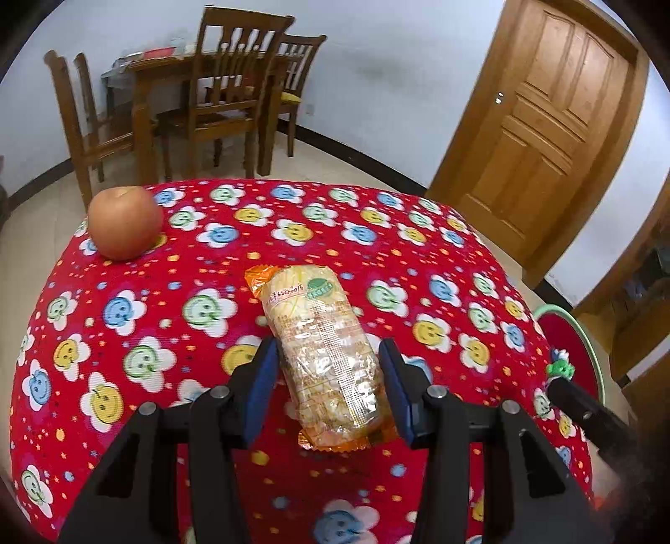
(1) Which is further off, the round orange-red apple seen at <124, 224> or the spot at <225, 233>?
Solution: The spot at <225, 233>.
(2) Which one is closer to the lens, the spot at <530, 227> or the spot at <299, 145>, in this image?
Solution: The spot at <530, 227>.
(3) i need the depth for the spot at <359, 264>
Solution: 24.0 centimetres.
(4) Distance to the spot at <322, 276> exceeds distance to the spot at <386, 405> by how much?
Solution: 3.2 centimetres.
